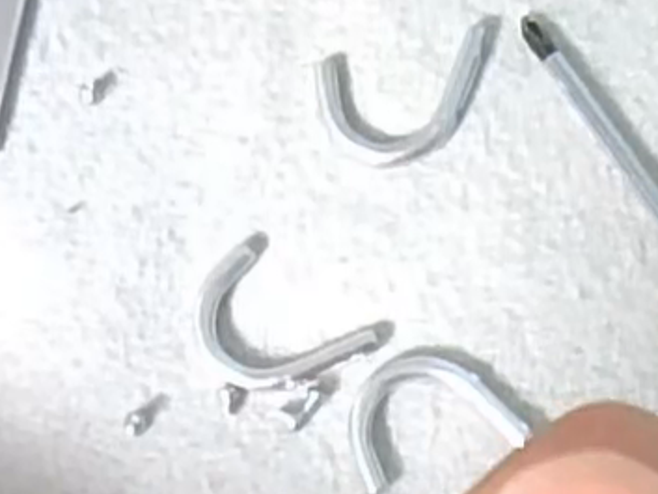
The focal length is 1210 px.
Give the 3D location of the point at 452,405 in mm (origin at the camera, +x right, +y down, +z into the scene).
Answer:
(31, 40, 301)

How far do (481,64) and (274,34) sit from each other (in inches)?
2.18

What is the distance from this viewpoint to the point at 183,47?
0.329 metres

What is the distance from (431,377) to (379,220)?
4.3 cm

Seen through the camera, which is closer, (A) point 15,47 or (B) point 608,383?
(B) point 608,383

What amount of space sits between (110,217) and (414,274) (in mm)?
80

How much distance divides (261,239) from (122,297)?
38 mm

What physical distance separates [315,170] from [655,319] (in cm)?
9.5

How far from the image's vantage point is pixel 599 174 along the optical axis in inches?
12.14

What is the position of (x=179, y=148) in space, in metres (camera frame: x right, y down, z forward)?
(-0.039, -0.025, 0.322)

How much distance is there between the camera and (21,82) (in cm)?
32.7

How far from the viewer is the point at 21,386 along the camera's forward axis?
30.6cm

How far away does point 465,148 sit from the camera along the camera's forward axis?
314 mm

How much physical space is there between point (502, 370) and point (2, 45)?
156mm

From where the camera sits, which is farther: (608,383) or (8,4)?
(8,4)

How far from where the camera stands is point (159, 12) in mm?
332

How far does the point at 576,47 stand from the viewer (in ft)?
1.044

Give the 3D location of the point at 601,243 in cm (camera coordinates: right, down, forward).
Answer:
(6.9, -0.1, 30.5)

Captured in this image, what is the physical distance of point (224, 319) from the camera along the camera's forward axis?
30.9cm

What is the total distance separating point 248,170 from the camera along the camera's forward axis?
32.0 cm
